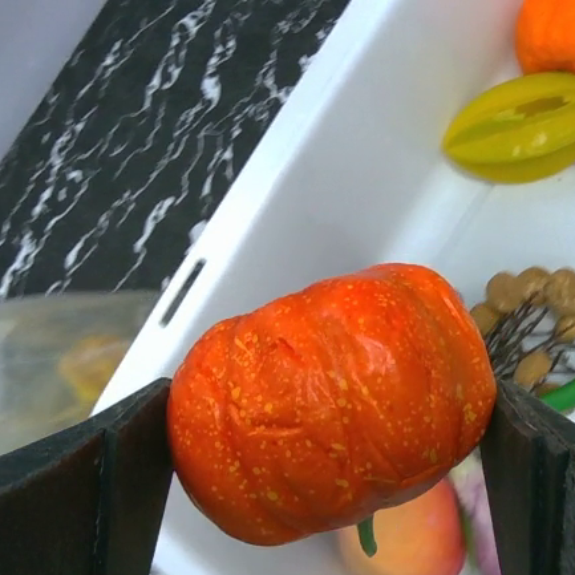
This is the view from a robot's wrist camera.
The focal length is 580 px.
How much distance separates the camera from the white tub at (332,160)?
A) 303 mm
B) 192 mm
A)
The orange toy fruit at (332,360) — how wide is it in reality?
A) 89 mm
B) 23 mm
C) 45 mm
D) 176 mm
C)
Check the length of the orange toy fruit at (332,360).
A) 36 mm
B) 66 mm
B)
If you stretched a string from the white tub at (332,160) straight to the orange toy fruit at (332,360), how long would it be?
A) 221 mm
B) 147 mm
A)
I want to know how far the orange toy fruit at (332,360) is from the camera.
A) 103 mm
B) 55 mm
A)
